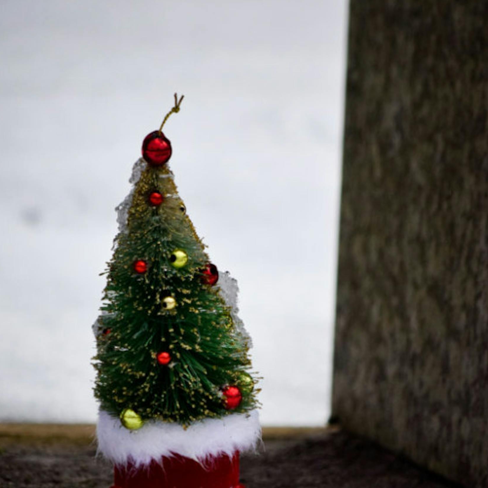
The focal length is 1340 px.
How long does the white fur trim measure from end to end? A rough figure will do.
about 0.05 m
